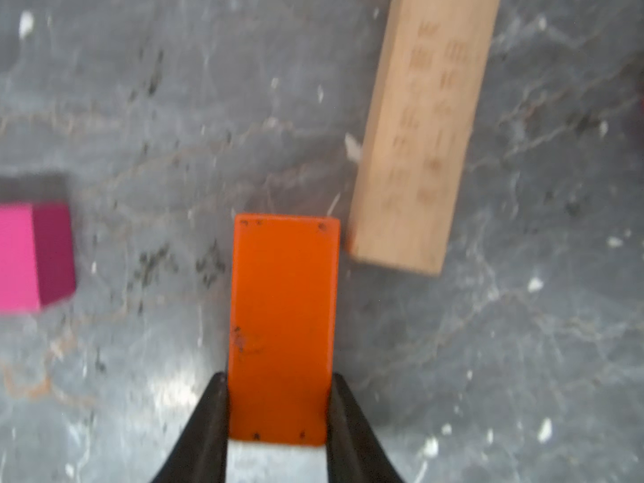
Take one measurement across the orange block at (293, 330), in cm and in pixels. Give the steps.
Real span ≈ 2.8 cm
Edges: (230, 327), (333, 332)
Span in pixels = √((333 − 230)² + (332 − 327)²) = 103 px
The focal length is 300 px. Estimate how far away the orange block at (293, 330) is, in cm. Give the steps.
Depth = focal length × real span ÷ span in pixels = 300 × 2.8 ÷ 103 = 8.2 cm
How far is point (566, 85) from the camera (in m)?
0.090
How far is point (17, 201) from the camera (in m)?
0.096
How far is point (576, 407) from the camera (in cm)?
9.6
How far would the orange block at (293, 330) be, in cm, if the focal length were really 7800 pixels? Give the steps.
Depth = focal length × real span ÷ span in pixels = 7800 × 2.8 ÷ 103 = 212.0 cm
